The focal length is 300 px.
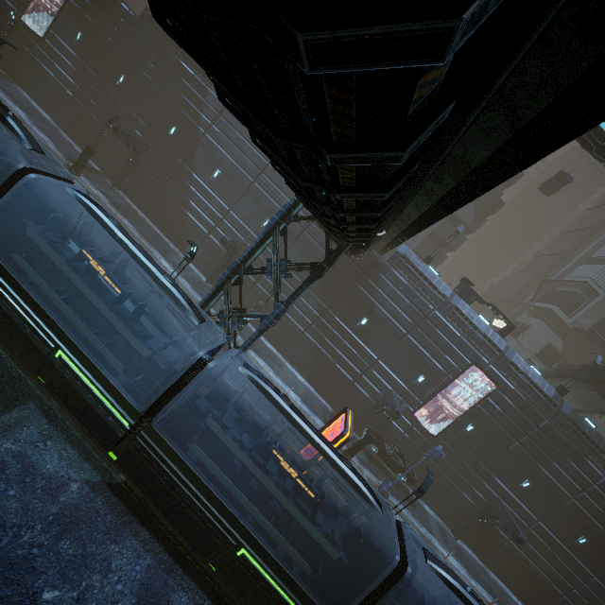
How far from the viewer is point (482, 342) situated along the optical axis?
2655 cm

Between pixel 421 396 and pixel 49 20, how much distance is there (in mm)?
46840

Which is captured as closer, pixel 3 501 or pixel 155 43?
pixel 3 501

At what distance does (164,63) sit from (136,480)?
31275 mm

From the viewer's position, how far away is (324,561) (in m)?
11.0

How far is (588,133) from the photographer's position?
18828 millimetres

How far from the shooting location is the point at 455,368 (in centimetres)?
2422

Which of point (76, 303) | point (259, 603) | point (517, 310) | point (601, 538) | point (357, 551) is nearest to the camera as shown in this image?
point (259, 603)

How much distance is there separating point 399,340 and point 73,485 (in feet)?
71.9

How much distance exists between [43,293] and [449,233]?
37.9m

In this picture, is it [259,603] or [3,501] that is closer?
[3,501]

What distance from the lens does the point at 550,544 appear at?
24.3m

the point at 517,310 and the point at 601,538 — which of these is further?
the point at 517,310

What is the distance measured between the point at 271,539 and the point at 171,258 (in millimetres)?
21094

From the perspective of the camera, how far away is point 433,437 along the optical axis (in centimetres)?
2444

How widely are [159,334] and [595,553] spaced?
3648cm

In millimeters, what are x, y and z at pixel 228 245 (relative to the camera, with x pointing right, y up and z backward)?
(-5677, 4375, -23141)

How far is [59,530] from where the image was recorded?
8.48 metres

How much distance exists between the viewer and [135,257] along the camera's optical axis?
9898 mm

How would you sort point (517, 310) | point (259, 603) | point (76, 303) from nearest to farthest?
point (259, 603), point (76, 303), point (517, 310)

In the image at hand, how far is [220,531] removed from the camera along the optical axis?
360 inches

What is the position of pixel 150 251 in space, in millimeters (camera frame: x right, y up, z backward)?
(-11505, 3835, -22938)

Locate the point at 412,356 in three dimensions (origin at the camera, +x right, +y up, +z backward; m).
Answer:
(9.07, -4.48, -24.91)
